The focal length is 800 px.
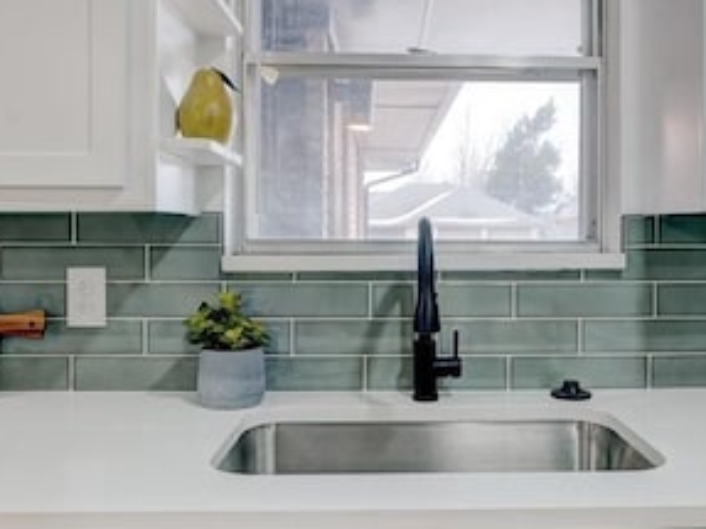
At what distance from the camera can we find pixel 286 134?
187cm

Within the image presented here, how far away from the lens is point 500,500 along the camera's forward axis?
1.08 m

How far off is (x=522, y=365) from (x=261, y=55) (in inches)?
36.2

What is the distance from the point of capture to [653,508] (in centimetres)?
104

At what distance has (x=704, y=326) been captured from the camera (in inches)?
68.1

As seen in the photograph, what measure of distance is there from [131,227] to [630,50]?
118cm

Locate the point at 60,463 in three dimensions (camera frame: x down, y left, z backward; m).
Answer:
(0.31, 0.45, -1.29)

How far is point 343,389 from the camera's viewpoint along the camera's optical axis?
1.76 metres

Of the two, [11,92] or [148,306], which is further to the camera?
[148,306]

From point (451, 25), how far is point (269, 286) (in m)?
0.75

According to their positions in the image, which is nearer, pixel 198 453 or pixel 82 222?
pixel 198 453

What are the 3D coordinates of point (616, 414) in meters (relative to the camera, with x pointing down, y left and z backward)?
(0.29, -0.51, -1.52)

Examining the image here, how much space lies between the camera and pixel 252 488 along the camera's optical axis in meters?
1.15

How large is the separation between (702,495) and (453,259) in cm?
81

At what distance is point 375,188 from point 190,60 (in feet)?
1.62

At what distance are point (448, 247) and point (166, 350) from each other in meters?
0.67

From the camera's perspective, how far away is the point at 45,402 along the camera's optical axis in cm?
170

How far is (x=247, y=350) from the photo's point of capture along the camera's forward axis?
5.32 ft

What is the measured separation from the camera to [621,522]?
1.04m

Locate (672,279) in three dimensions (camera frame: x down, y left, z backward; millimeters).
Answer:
(33, -722, -1740)

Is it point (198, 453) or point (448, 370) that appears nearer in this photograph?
point (198, 453)
